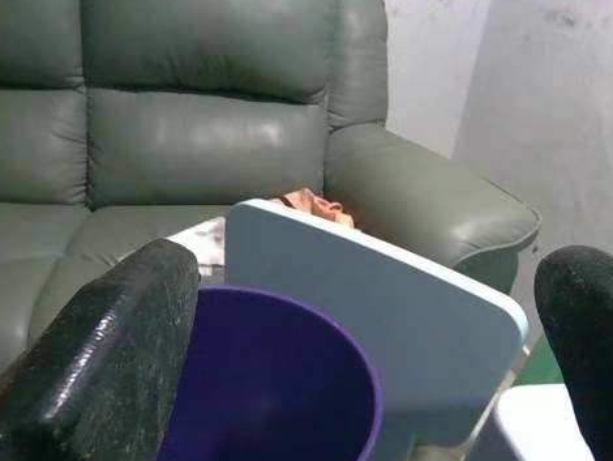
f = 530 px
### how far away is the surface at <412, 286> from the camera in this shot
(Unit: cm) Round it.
53 centimetres from the camera.

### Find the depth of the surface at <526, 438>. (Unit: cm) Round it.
19 centimetres.

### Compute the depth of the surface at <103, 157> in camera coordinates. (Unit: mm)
Looks like 1098 millimetres.

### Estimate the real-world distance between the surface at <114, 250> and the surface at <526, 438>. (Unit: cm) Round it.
The distance is about 81 centimetres.

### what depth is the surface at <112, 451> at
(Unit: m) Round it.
0.06 metres.

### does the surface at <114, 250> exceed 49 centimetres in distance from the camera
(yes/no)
Yes.

